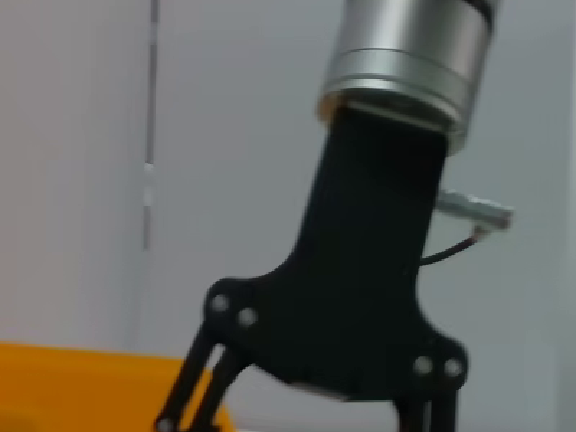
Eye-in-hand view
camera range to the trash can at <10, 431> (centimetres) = 37.1
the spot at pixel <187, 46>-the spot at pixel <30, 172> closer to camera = spot at pixel <30, 172>
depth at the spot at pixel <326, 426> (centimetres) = 81.7
